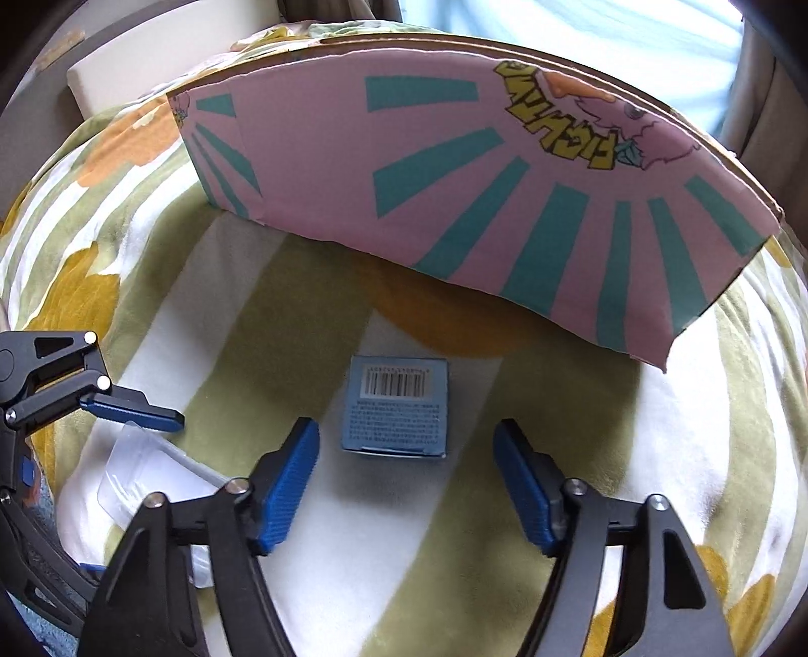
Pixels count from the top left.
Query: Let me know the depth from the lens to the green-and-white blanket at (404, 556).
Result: It's about 10.4 centimeters away.
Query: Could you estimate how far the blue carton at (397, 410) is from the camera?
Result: 10.8 centimeters or so.
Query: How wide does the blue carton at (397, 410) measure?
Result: Somewhere near 3.8 centimeters.
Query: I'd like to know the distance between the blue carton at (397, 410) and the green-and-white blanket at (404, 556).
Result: approx 6.2 centimeters
